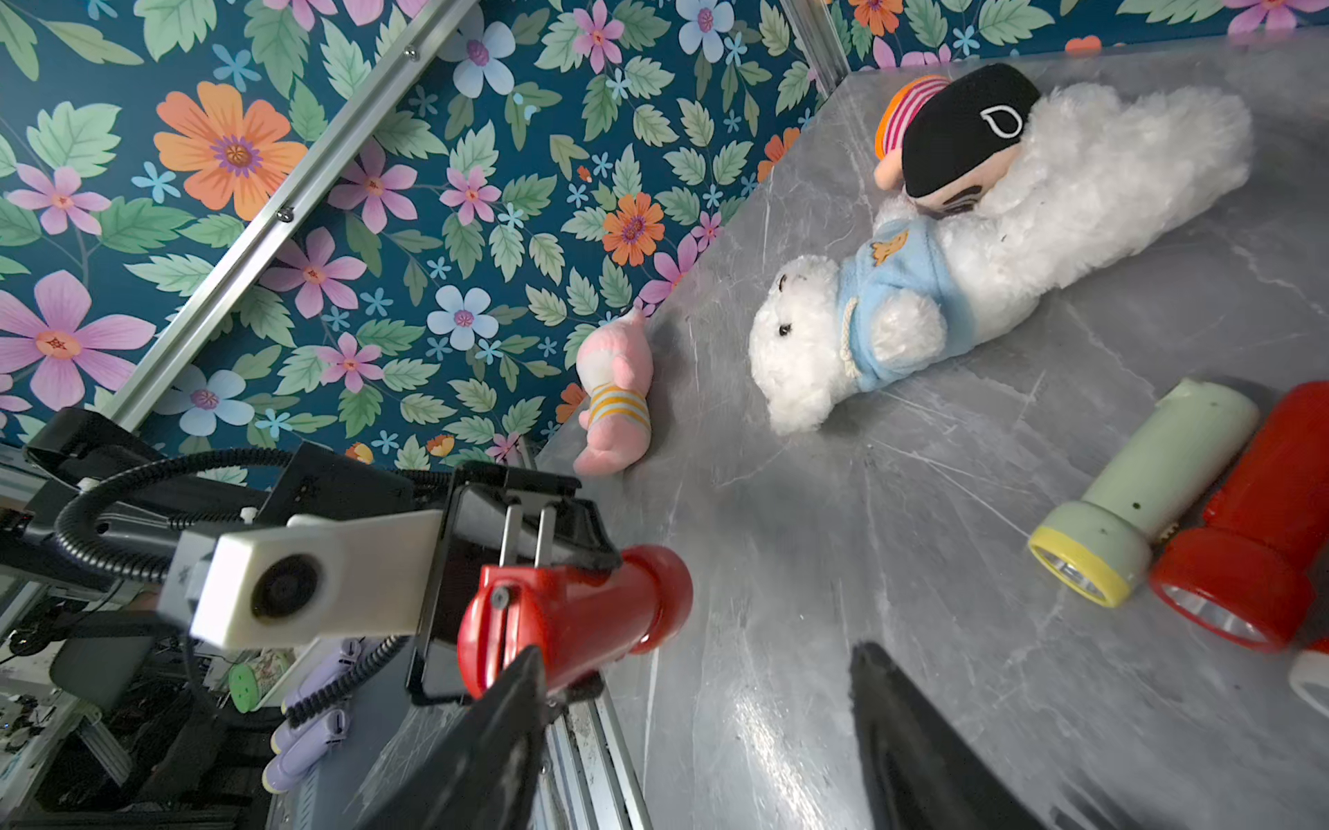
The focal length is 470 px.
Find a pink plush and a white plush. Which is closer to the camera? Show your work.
Pink plush: at (616, 367), depth ≈ 52.9 cm
White plush: at (1118, 168), depth ≈ 24.0 cm
Comparison: 24.0 < 52.9
Closer to the camera: white plush
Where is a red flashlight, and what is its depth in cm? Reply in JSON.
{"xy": [592, 618], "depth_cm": 15.8}
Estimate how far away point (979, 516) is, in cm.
30.9
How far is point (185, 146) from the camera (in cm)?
44.2
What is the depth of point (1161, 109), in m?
0.227
